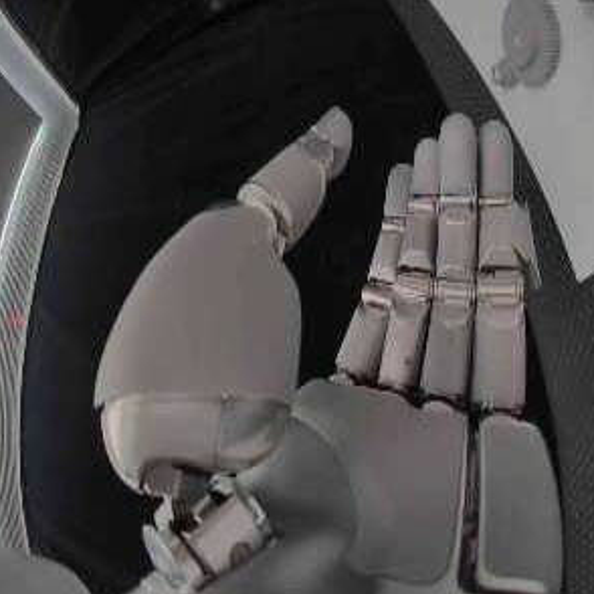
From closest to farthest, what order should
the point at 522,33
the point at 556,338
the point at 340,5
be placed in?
the point at 522,33 < the point at 556,338 < the point at 340,5

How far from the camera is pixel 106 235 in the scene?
3.705 ft

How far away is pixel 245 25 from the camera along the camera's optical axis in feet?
3.68

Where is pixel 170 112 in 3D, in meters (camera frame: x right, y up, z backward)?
(-0.610, 0.661, -1.103)

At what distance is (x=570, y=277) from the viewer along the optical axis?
6.85 inches

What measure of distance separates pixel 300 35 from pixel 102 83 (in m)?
1.42

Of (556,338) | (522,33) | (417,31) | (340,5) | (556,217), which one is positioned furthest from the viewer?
(340,5)

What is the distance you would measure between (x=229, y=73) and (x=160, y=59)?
0.66 m

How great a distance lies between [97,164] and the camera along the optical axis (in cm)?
127.0

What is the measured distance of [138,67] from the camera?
1.34 meters

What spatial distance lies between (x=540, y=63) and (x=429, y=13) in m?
0.21

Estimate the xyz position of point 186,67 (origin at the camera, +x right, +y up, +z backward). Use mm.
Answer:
(-608, 929, -1185)

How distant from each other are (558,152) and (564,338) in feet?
0.54

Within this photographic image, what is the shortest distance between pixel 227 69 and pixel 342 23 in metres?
0.55

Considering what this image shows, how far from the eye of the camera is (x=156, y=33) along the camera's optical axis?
3.821 feet

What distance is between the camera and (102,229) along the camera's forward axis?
1.15 meters

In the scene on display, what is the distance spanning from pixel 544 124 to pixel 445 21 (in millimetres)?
174

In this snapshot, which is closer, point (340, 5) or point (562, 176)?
point (562, 176)

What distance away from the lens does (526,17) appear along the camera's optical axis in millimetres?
104

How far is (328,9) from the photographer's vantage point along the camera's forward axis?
989 millimetres

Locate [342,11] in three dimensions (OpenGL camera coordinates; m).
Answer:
(0.193, 1.031, -0.964)

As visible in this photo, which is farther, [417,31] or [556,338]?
[417,31]
